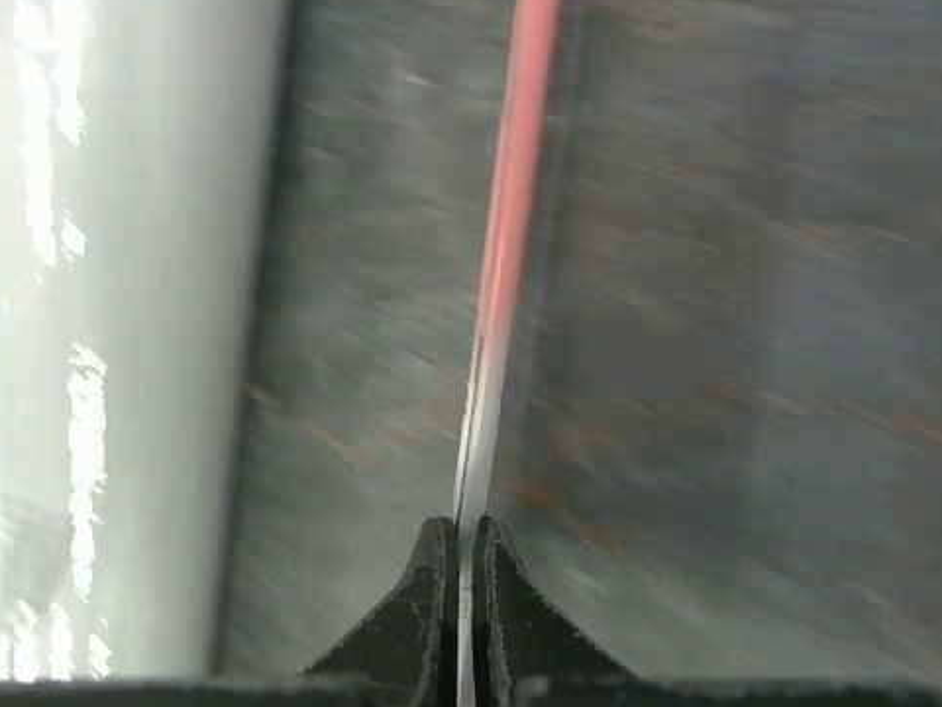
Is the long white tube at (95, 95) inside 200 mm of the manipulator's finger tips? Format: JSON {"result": true}
